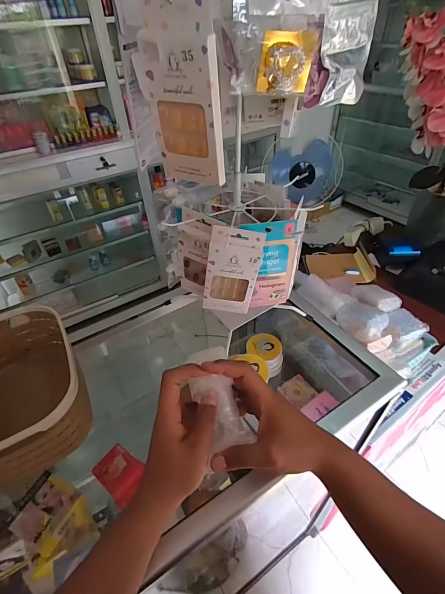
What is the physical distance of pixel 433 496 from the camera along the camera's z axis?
130.1cm

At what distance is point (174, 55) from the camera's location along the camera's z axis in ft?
0.83

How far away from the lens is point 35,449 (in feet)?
1.21

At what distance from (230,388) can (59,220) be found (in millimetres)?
1603

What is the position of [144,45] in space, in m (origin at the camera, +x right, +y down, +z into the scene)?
(-0.064, -0.206, 0.260)

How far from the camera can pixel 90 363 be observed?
162.4cm

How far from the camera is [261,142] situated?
2.02m

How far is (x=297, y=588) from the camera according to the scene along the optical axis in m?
1.08

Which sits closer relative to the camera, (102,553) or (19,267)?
(102,553)

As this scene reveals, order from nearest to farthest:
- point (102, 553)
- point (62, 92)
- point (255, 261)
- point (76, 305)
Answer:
point (102, 553) < point (255, 261) < point (62, 92) < point (76, 305)

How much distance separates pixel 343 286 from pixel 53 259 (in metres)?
1.56

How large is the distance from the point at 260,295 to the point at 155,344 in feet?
4.71

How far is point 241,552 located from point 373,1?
4.758ft

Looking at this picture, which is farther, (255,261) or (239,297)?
(239,297)

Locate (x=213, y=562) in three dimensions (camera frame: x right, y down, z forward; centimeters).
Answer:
(-3.2, 92.3, 110.0)

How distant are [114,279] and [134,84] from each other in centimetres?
183.4

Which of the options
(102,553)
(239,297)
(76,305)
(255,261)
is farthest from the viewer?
(76,305)

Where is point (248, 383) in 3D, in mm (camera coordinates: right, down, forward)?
(28, 92, 338)

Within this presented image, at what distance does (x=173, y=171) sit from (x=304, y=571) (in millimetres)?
1386

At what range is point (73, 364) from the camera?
1.330 ft

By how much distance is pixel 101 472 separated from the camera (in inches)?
19.70

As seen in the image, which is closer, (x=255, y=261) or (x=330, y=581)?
(x=255, y=261)

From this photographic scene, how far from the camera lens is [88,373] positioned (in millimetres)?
1600
